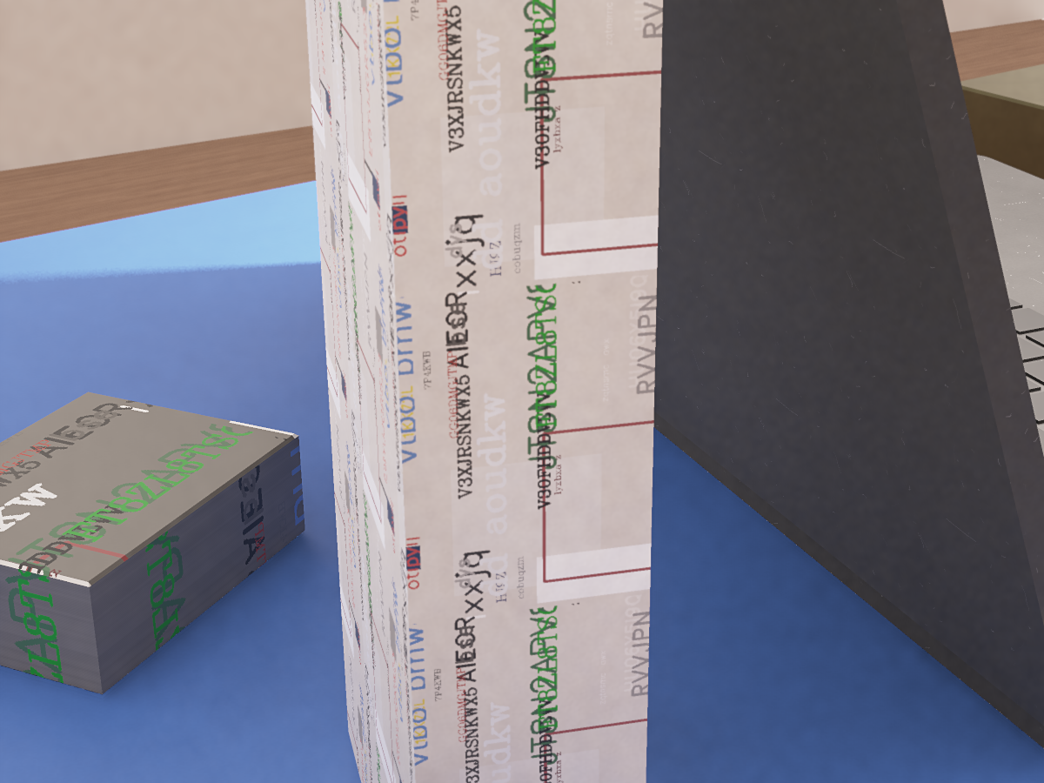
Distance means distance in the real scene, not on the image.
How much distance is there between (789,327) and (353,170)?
0.463ft

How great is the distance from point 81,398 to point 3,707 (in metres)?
0.108

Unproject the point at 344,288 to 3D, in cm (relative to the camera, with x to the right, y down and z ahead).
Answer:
(-3.0, -1.8, 30.0)

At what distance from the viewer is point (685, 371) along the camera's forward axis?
18.39 inches

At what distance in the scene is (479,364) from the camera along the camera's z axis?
24.9 centimetres

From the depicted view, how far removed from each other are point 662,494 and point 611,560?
0.707 ft

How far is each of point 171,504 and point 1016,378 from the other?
0.200m

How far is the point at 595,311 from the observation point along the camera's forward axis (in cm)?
25.0

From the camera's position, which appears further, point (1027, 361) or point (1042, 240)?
point (1042, 240)

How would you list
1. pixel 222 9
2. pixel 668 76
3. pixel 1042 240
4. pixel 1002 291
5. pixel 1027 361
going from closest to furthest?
pixel 1002 291 → pixel 668 76 → pixel 1027 361 → pixel 1042 240 → pixel 222 9

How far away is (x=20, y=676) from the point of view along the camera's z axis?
1.314 ft

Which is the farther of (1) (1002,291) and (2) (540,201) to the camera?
(1) (1002,291)

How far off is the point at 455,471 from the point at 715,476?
0.239 m

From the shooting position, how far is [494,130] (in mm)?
236

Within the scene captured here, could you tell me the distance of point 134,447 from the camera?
444 millimetres

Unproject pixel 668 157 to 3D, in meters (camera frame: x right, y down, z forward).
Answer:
(0.033, -0.053, 0.400)

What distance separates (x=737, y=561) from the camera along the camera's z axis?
0.446 m

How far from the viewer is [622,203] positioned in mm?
245

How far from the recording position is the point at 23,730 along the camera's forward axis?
14.99 inches

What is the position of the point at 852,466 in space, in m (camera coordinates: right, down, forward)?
(0.073, 0.017, 0.391)

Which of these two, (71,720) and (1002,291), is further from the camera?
(71,720)

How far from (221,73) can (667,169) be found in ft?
13.022

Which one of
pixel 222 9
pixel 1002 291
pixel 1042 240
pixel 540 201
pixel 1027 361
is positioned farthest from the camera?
pixel 222 9
